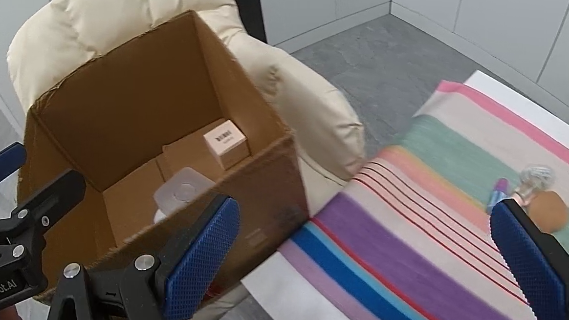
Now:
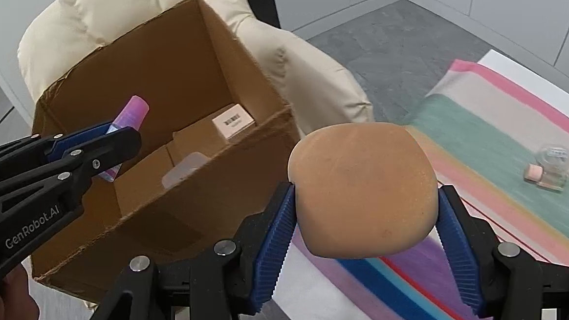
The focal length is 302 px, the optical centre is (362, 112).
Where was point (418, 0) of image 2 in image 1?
[404, 15]
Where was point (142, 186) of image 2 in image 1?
[132, 200]
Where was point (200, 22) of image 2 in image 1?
[194, 38]
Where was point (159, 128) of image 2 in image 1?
[149, 142]
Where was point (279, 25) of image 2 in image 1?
[266, 37]
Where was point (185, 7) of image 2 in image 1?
[179, 22]
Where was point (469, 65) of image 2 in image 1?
[456, 86]
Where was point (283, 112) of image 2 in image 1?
[285, 138]
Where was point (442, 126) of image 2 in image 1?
[430, 147]
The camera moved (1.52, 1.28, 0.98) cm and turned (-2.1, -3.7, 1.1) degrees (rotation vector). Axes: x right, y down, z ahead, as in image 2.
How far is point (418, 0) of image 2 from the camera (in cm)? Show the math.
Same point in image 1: (404, 15)
Lens distortion: too large to triangulate
Depth: about 152.1 cm
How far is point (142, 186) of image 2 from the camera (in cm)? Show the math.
Same point in image 1: (132, 200)
Lens distortion: too large to triangulate
Depth: about 38.2 cm
